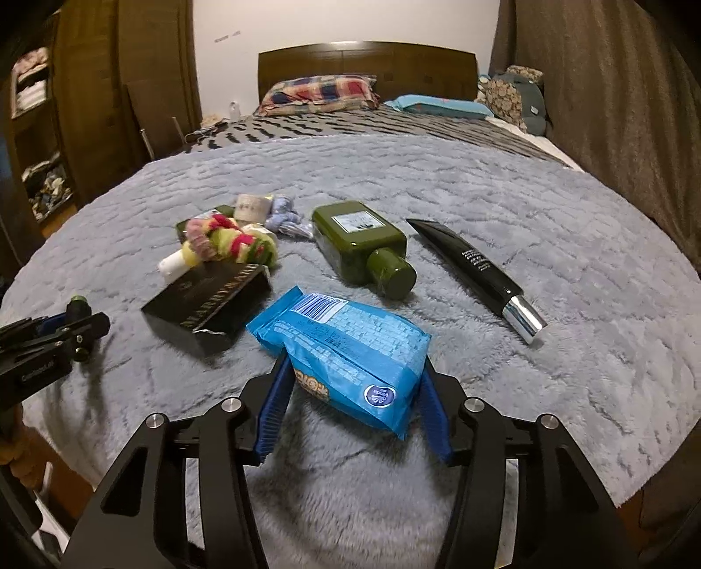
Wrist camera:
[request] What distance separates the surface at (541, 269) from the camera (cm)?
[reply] 18.4 centimetres
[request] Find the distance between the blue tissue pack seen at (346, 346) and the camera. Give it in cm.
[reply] 10.7 centimetres
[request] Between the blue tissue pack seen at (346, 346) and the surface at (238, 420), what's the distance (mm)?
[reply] 52 millimetres
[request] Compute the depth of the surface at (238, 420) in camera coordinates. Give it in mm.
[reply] 70 millimetres
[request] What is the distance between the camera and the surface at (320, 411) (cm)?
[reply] 11.8 centimetres
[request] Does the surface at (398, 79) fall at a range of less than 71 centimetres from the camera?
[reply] nope
